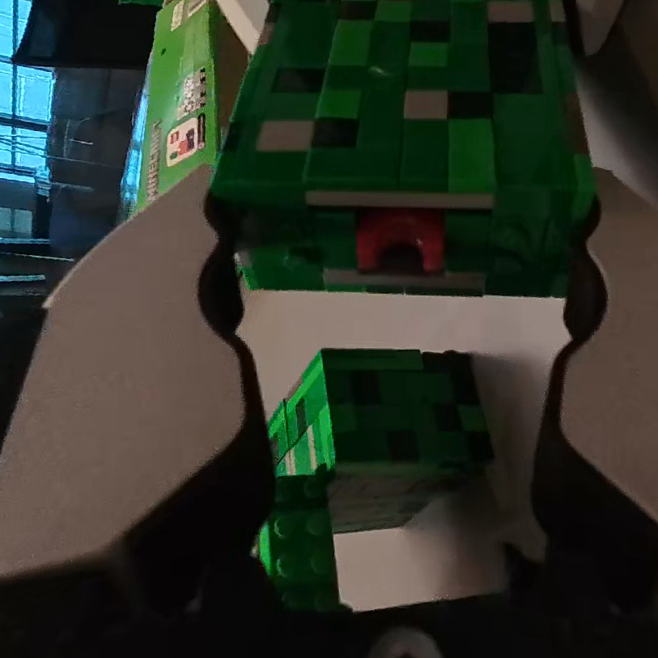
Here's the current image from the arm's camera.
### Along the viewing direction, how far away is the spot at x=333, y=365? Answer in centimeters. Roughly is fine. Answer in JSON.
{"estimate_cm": 18}

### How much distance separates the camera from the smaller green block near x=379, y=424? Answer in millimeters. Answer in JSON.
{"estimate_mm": 180}

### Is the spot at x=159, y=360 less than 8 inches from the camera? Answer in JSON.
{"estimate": true}

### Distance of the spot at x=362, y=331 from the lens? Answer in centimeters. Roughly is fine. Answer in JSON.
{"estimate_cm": 28}

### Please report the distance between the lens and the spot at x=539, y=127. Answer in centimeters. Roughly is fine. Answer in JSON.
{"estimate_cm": 11}

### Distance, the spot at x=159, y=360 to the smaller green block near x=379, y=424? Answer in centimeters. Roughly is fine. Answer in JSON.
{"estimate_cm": 10}

